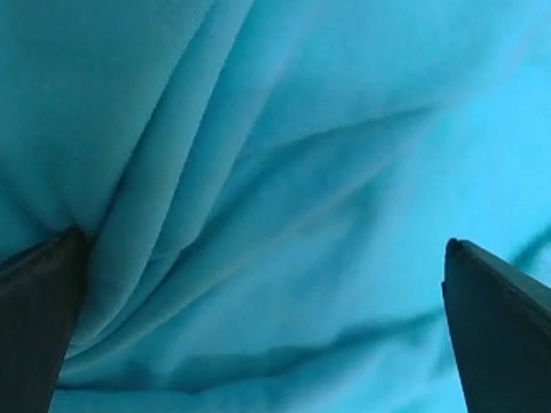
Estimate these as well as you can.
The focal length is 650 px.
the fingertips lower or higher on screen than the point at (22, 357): higher
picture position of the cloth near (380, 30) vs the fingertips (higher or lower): higher
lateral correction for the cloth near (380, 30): right
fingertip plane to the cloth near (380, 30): 6 centimeters
